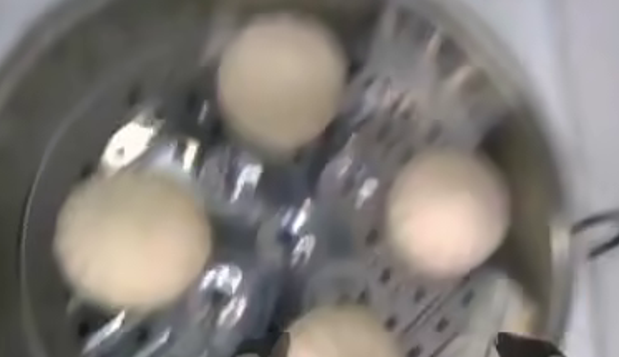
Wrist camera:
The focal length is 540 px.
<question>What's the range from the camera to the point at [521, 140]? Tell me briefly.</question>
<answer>28.9 cm or so.</answer>
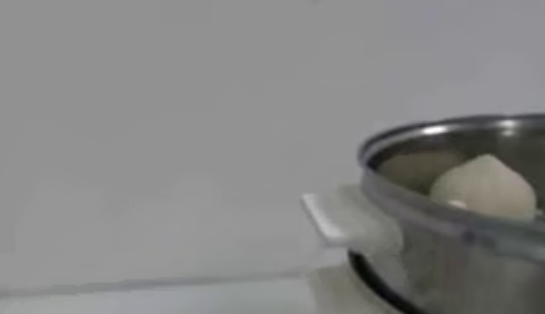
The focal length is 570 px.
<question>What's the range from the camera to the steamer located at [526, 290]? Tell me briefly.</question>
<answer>29.1 cm or so.</answer>
